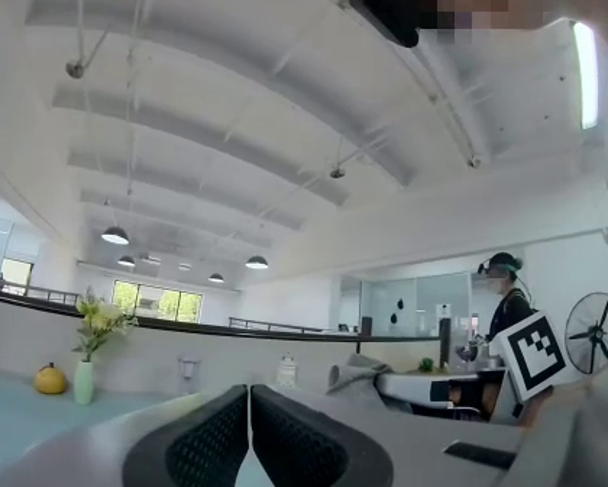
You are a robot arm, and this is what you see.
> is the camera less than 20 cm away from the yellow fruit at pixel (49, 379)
No.
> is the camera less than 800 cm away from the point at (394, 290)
Yes.
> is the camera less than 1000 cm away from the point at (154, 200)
Yes.
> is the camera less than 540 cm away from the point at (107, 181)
Yes.
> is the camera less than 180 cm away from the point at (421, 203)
No.
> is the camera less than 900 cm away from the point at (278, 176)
Yes.
